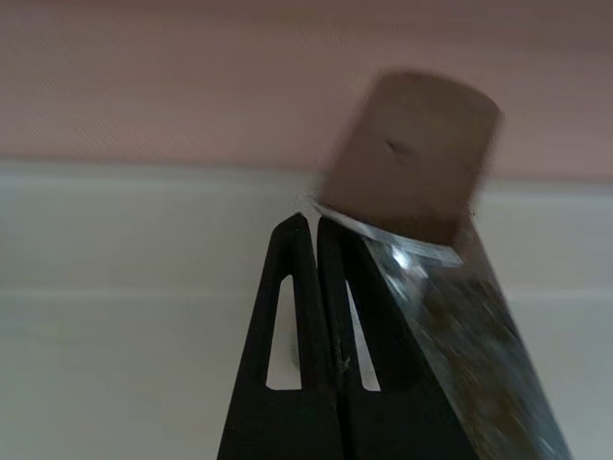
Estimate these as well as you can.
Q1. Which object lies further away from the lens, point (247, 73) or point (603, 279)?
A1. point (603, 279)

Q2. Need depth of point (243, 218) from the camera. Use cm. Just the number.
A2. 29.6

Q3. What is the depth value of point (46, 189)? Use cm. Just the number.
A3. 26.1

